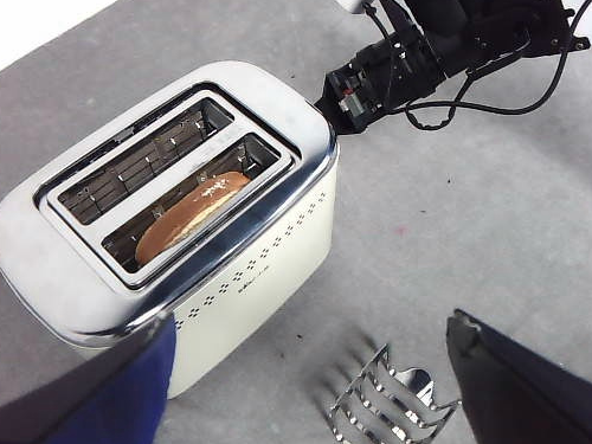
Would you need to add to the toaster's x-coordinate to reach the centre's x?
yes
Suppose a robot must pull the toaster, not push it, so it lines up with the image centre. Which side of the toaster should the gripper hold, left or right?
right
